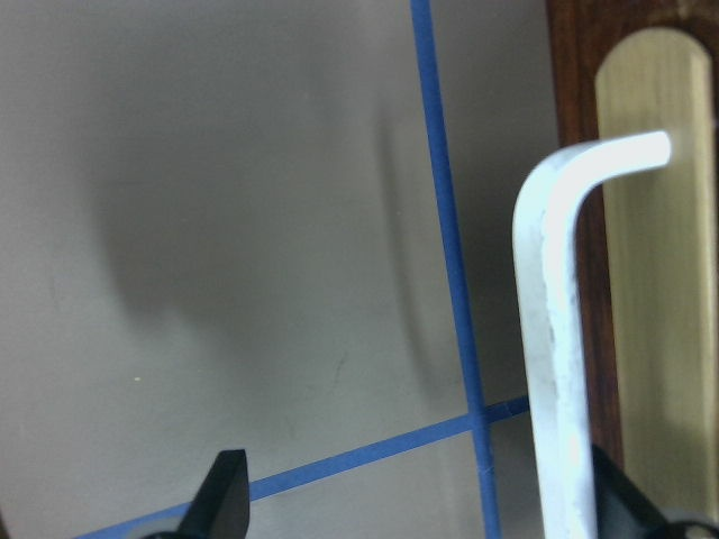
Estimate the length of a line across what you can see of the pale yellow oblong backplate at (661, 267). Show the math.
Physical size ≈ 12.2 cm
Edges: (651, 29), (673, 506)
Apparent size = √((673 - 651)² + (506 - 29)²) = 478 px
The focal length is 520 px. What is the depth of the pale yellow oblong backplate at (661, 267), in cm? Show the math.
Depth = focal length · physical size / apparent size = 520 · 12.2 / 478 = 13.3 cm
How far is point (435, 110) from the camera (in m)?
0.257
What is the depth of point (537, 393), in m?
0.125
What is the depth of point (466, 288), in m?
0.276
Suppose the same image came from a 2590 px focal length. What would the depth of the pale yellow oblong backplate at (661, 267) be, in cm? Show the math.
Depth = focal length · physical size / apparent size = 2590 · 12.2 / 478 = 66.1 cm
